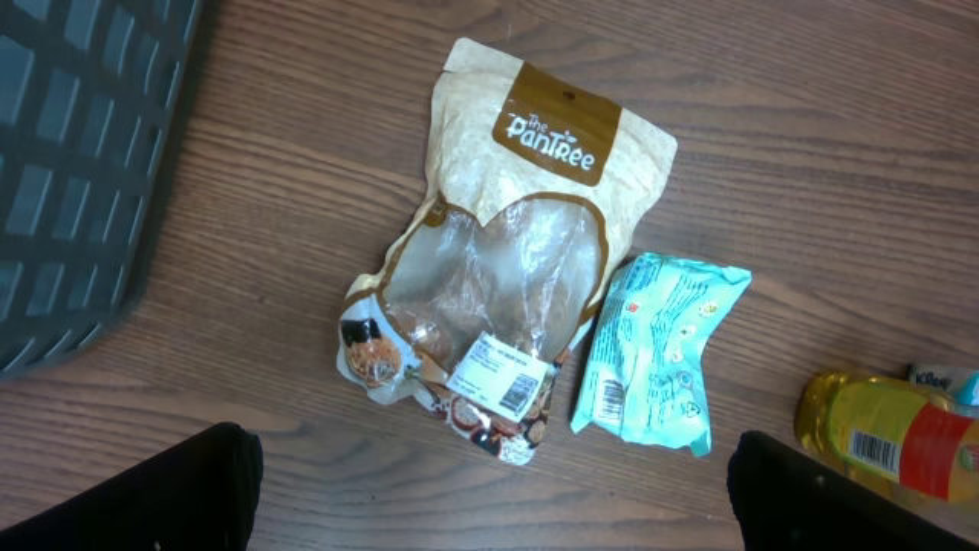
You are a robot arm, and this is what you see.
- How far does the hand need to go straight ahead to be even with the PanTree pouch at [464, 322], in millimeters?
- roughly 167 mm
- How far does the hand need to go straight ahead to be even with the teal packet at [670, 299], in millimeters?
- roughly 182 mm
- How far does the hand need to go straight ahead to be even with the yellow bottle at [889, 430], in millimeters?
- roughly 133 mm
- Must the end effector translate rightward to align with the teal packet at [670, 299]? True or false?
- true
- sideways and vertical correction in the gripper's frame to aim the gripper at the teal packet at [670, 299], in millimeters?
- right: 104 mm, down: 66 mm
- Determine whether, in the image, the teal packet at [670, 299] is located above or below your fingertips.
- above
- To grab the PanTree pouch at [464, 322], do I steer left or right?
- left
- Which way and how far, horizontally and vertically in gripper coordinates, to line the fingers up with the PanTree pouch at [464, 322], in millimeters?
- left: 14 mm, down: 72 mm
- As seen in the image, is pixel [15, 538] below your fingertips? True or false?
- true
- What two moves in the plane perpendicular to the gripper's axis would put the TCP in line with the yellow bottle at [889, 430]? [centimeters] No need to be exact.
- right: 22 cm, down: 12 cm
